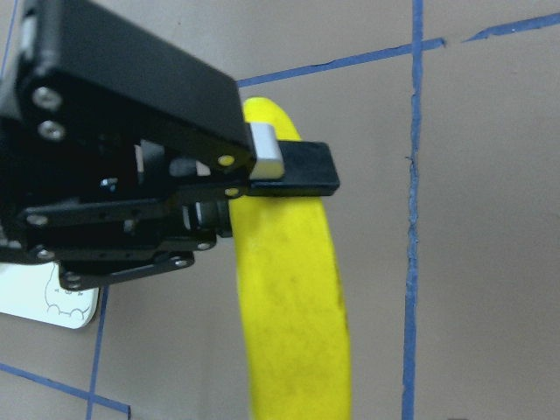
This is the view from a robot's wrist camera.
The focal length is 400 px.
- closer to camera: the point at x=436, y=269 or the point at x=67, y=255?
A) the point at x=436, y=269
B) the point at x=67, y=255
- B
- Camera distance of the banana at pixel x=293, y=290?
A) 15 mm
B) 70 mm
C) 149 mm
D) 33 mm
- C
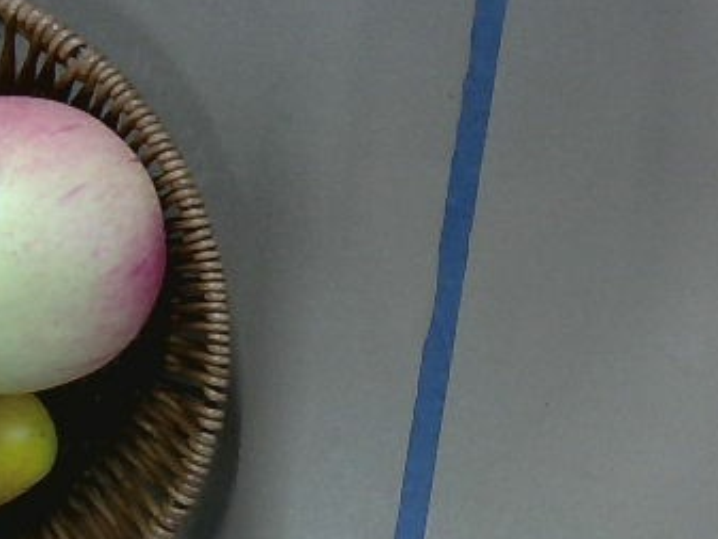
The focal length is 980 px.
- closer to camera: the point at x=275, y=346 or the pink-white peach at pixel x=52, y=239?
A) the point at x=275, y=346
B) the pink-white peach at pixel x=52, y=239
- B
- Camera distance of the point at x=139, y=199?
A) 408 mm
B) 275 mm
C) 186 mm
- B
